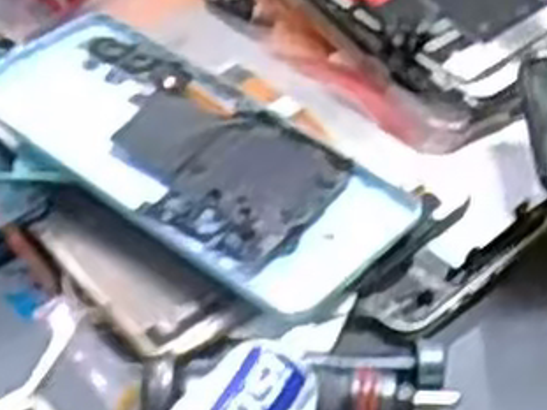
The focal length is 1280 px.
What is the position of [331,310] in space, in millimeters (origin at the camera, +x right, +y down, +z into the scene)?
(19, 35, 428)

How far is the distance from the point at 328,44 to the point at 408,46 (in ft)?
0.145

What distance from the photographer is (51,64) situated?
49.7cm

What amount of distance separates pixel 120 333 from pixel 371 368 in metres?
0.088

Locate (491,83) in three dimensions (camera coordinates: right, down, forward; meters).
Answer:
(0.084, -0.046, 0.499)

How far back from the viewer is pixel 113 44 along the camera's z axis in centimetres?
51.1

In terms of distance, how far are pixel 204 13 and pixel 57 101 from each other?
0.092 m

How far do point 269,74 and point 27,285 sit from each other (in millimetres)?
131

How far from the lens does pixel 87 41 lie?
51.1 centimetres

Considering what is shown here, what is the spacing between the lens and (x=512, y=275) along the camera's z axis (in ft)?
1.541

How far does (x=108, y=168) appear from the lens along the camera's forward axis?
45.2 cm

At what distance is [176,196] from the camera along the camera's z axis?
44.3cm

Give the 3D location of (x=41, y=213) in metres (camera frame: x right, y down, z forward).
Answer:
(-0.083, 0.003, 0.460)

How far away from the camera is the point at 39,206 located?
46.0cm

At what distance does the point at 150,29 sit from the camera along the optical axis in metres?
0.532

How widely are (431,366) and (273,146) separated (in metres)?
0.103

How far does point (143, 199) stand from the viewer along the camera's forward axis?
438 millimetres
